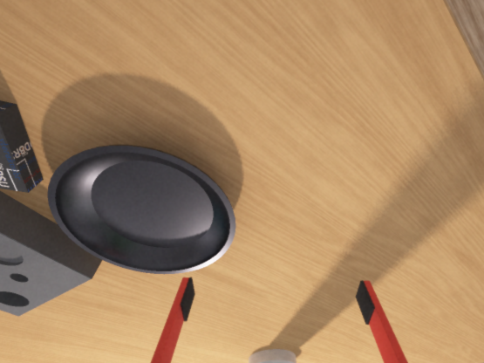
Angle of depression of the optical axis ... 55°
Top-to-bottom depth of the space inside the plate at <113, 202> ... 1.7 centimeters
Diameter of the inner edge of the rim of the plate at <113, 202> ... 13.1 centimeters
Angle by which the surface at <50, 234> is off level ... 90°
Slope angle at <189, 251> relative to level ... 37°
